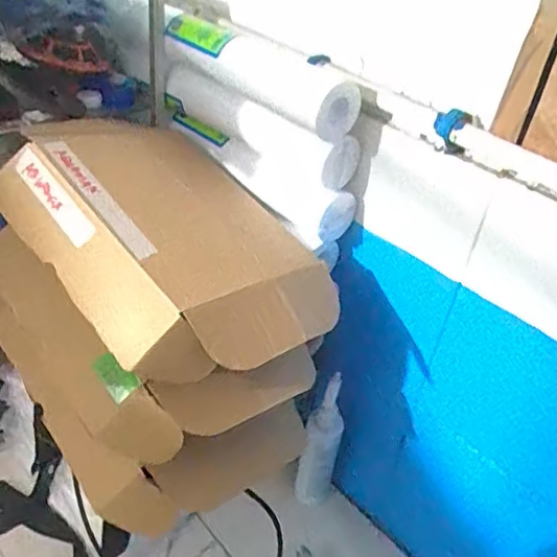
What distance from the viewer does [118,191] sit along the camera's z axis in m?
0.67

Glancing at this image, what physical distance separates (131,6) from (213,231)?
0.36 meters

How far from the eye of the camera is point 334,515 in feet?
2.86

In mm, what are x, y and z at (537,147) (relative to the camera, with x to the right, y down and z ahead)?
(227, -115, 526)

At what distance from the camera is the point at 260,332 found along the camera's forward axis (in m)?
0.57

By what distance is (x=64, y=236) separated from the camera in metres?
0.60

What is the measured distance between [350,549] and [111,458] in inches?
16.89

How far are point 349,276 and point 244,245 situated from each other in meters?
0.17

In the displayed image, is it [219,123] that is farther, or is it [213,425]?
[219,123]

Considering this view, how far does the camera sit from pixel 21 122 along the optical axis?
2.369 ft

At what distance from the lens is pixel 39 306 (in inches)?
24.99

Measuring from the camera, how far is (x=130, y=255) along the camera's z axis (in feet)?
1.88

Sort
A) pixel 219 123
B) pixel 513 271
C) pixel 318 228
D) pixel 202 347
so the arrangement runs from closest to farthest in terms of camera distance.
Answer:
pixel 202 347 → pixel 513 271 → pixel 318 228 → pixel 219 123

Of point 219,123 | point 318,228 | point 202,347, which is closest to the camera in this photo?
point 202,347

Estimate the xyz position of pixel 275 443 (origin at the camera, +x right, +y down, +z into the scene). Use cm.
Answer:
(-0.3, 18.1, 65.6)

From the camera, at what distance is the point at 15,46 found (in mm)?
801

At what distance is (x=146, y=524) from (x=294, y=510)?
33.1cm

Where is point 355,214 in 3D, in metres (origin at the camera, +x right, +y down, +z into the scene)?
(0.092, -0.076, 0.712)

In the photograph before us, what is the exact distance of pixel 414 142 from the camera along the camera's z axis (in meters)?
0.62

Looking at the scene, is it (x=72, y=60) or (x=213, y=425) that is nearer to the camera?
(x=213, y=425)

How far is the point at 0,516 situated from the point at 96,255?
0.47 metres

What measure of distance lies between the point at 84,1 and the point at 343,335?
1.755 ft

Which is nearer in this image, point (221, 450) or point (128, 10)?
point (221, 450)
